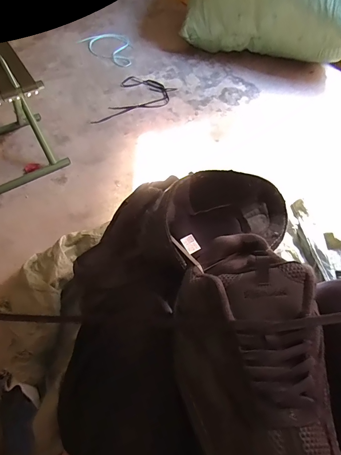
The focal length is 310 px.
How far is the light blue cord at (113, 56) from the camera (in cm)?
135.0
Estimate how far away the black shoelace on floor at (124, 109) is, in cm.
117.9
